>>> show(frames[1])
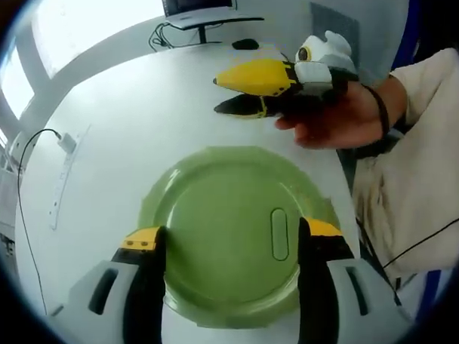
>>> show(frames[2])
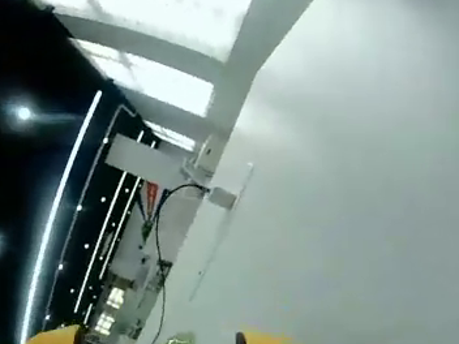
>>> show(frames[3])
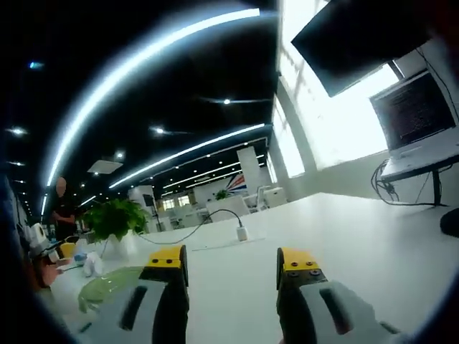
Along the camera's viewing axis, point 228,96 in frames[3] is 278.8 centimeters out.
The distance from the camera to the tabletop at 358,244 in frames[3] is 22.0 centimeters.
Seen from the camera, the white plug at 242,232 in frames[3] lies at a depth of 52.9 centimeters.
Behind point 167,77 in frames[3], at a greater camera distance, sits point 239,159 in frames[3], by 370.6 centimeters.
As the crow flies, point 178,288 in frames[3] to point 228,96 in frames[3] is 322.9 centimeters.
